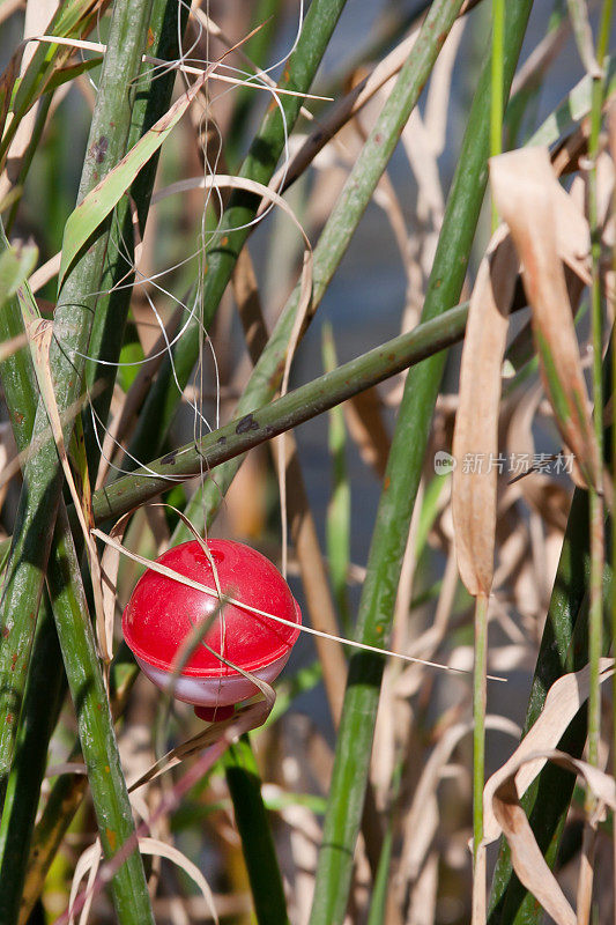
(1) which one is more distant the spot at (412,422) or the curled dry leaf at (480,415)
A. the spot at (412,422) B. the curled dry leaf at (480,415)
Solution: A
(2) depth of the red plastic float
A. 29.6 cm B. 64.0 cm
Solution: A
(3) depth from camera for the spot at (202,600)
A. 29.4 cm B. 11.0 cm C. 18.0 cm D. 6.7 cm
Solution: A
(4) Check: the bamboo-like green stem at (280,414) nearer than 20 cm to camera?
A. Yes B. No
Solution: B
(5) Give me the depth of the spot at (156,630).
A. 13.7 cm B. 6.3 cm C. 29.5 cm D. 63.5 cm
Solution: C
